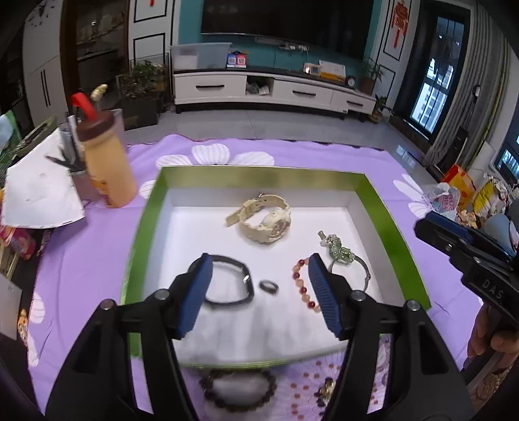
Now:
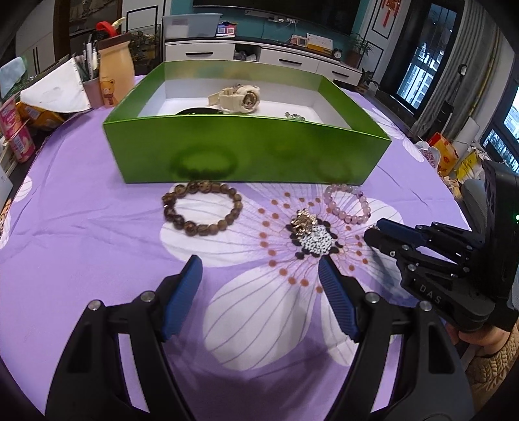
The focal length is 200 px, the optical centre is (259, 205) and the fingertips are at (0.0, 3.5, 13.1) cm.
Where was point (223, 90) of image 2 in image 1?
[243, 205]
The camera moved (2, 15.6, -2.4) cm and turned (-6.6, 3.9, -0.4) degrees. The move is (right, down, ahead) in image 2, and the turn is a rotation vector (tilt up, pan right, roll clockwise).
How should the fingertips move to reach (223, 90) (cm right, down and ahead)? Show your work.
In image 1: (243, 205)
Lens distortion: too large to triangulate
Depth ~ 27.6 cm
Right of the camera ~ -5.8 cm
Down from the camera ~ -18.4 cm
Offset = (right, down, depth) - fingertips = (-5.8, -18.4, 27.6) - (0.0, 3.5, 13.1) = (-5.8, -21.9, 14.5) cm
Between the fingers? no
